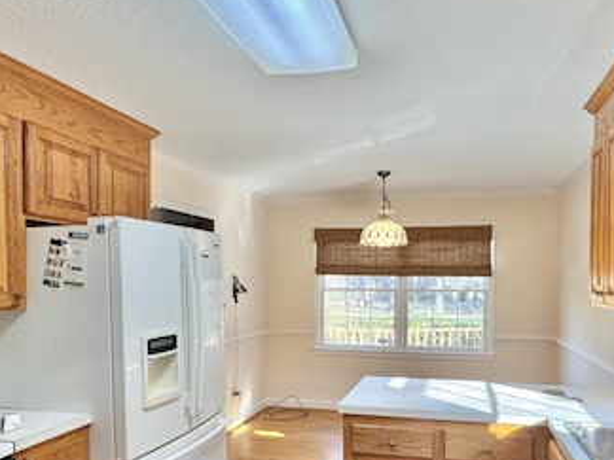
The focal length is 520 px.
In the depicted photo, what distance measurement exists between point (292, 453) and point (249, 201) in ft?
7.98

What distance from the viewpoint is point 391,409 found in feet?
6.97

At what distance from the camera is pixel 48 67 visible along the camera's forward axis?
7.52 ft

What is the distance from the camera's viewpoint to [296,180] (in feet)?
15.2

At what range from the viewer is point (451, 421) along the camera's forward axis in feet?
6.71

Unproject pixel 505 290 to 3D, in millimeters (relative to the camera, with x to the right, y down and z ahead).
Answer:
(1979, 619, 4976)

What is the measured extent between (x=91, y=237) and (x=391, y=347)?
3661mm

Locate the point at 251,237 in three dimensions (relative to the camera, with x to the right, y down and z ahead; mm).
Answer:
(-524, 114, 5331)

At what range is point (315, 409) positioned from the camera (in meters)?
5.33

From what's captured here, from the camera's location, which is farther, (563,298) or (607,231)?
(563,298)

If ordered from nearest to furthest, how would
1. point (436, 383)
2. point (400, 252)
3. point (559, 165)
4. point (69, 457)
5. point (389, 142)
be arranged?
point (69, 457) < point (436, 383) < point (389, 142) < point (559, 165) < point (400, 252)

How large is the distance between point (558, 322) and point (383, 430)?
3.30 m

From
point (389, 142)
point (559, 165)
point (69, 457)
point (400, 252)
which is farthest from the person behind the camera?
point (400, 252)

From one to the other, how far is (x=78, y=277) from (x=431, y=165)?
260 cm

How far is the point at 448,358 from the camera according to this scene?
5034 millimetres

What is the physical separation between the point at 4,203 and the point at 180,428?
1216 mm

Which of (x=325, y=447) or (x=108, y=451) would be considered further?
(x=325, y=447)

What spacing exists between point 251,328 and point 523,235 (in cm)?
285

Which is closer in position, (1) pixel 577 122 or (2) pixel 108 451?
(2) pixel 108 451

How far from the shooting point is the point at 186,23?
186cm

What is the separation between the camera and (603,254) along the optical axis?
2236 mm

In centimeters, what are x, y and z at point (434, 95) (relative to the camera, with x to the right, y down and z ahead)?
(60, -60, 244)

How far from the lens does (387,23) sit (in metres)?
1.79
